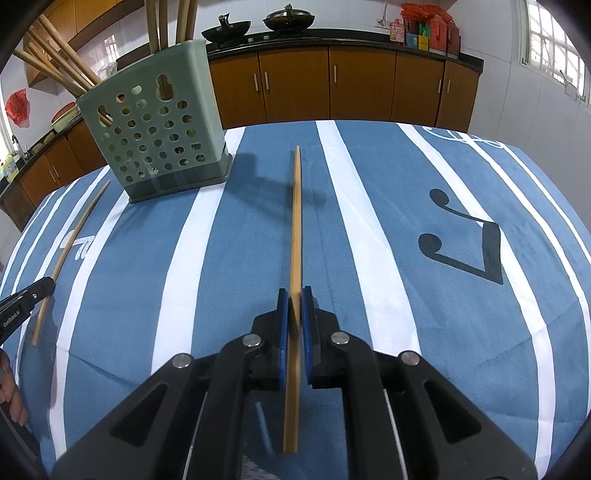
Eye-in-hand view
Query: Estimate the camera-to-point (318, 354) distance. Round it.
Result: Roughly 7 centimetres from the viewpoint.
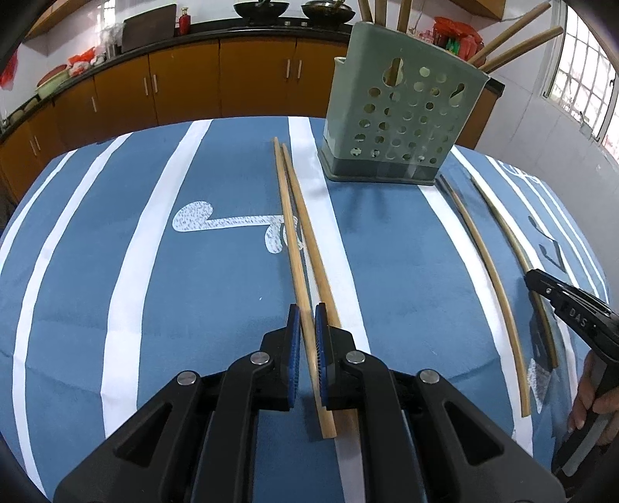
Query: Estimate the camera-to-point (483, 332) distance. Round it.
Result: Roughly 13 centimetres from the viewpoint.
